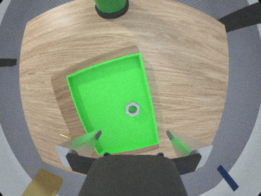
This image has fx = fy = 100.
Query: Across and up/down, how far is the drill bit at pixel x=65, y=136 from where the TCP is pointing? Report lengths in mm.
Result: 222 millimetres left and 109 millimetres down
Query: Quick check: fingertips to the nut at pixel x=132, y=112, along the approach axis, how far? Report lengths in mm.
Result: 122 millimetres
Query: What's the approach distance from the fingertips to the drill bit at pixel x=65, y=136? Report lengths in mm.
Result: 119 millimetres
